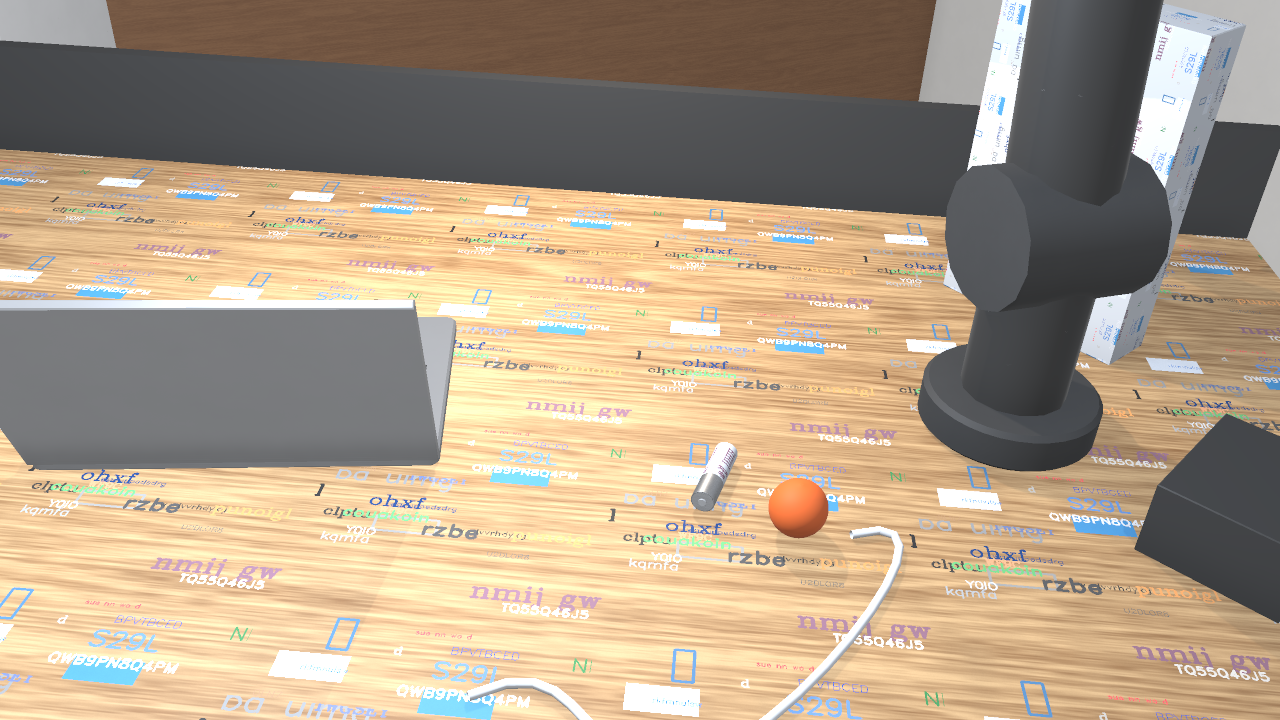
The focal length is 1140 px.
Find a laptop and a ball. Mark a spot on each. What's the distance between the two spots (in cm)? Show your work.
Laptop: pixel (223, 383), depth ≈ 77.2 cm
Ball: pixel (798, 508), depth ≈ 79.3 cm
Difference across the image ≈ 40.3 cm
Depth difference = 79.3 - 77.2 = 2.1 cm
Straight-line distance = √(difference across the image² + depth difference²) = √(40.3² + 2.1²) = 40.4 cm
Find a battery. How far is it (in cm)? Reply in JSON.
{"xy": [714, 477], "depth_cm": 84.6}
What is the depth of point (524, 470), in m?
0.873
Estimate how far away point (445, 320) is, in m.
1.030
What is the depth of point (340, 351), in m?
0.749
